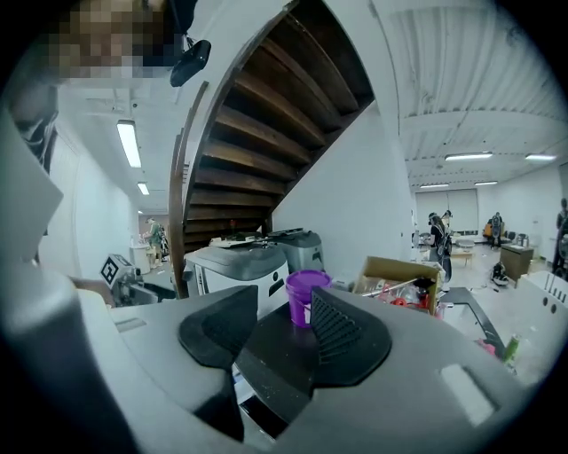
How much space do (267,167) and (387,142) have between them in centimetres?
126.3

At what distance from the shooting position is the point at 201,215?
145.1cm

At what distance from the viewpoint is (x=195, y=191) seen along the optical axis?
47.52 inches

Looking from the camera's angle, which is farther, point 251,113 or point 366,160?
point 366,160

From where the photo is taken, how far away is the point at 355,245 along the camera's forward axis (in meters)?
1.306

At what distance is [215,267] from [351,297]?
69.8cm

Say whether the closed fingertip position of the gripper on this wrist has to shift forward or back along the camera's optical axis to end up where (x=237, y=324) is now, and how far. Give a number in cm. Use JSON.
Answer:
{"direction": "back", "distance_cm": 3.7}

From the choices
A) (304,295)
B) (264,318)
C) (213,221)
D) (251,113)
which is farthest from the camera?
(213,221)

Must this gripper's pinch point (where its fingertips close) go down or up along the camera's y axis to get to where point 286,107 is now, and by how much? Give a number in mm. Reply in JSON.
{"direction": "up", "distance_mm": 956}

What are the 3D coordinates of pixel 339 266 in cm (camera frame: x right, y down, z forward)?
(62.3, 50.8, 141.6)

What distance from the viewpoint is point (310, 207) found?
64.19 inches

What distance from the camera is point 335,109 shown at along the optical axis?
108.1 cm

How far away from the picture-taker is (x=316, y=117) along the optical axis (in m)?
1.101

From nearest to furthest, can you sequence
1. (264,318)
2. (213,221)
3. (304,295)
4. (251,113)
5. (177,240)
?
(304,295) → (264,318) → (251,113) → (177,240) → (213,221)

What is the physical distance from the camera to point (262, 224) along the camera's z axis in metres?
2.244

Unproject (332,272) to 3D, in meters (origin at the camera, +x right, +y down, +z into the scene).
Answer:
(0.563, 0.600, 1.472)

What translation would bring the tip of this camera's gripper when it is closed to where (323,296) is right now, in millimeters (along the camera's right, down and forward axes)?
(34, -1, -22)

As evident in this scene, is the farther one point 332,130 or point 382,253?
point 332,130

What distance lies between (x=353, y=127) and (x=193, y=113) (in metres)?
1.600

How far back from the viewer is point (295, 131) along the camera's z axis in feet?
3.731

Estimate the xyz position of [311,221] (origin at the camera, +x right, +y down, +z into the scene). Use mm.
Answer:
(327, -7, 1629)

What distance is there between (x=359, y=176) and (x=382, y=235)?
2.070 ft

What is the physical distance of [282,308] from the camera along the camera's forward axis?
0.531 meters

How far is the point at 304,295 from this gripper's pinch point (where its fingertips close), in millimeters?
349

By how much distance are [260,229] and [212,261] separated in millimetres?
1643

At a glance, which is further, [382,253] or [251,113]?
[382,253]

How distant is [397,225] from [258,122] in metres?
1.544
